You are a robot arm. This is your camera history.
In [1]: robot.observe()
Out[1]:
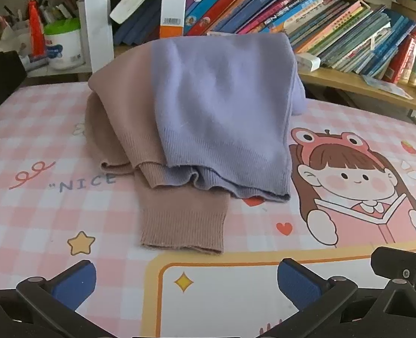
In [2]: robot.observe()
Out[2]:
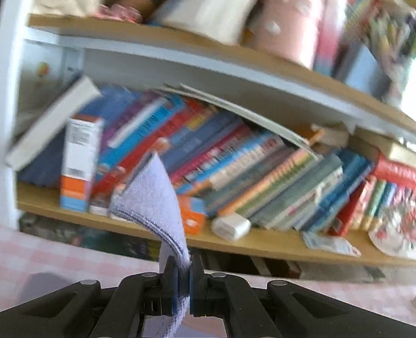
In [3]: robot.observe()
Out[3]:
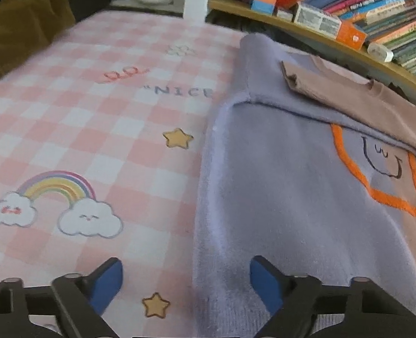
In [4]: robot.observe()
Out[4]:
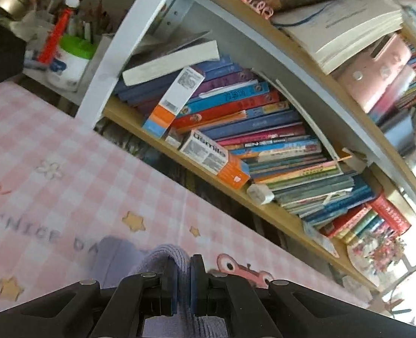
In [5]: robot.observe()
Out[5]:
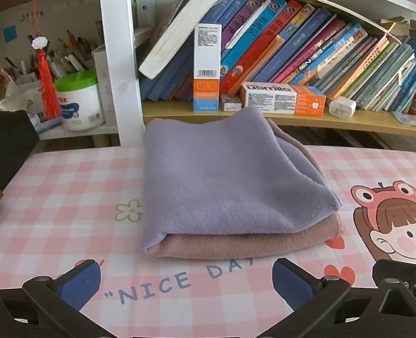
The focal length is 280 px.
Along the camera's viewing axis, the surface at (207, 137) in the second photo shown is 44.0 centimeters out.
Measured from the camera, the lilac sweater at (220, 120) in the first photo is 30.4 centimeters away.
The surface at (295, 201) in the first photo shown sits 28.4 centimeters from the camera.
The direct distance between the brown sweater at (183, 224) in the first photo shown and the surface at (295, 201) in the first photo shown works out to 12.3 centimeters.
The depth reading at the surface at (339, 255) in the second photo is 46.8 centimeters.
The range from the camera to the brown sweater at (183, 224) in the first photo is 24.1 centimeters.
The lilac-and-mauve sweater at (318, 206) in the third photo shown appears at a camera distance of 20.3 centimeters.
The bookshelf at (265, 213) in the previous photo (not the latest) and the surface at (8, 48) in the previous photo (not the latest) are 61.1 centimeters apart.
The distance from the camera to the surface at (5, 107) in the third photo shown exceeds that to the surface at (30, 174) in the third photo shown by 4.9 centimeters.
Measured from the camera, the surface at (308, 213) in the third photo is 19.6 centimeters away.
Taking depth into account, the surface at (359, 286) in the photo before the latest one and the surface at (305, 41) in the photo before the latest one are 71.9 centimeters apart.
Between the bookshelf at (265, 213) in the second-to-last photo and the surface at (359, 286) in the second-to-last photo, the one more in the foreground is the bookshelf at (265, 213) in the second-to-last photo.
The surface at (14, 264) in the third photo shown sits 13.9 centimeters from the camera.
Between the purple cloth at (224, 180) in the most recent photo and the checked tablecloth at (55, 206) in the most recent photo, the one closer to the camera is the purple cloth.
